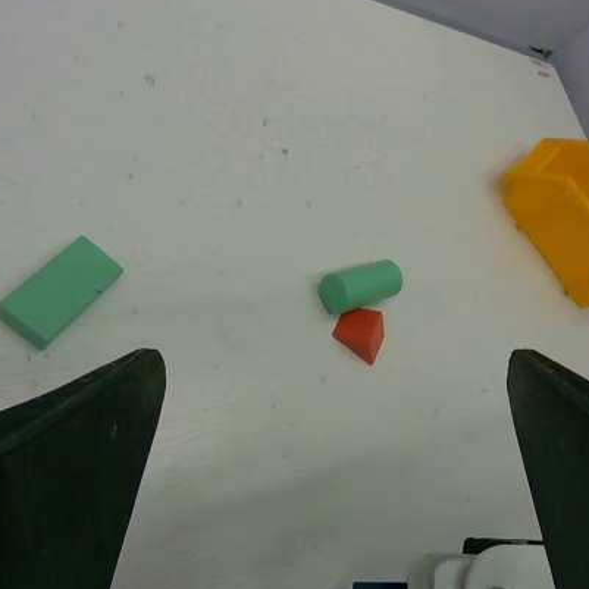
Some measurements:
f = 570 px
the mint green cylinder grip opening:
26mm
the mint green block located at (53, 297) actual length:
60mm
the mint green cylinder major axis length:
65mm
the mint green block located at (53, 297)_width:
30mm
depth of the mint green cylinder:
397mm
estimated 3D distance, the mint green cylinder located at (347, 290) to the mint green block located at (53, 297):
182mm
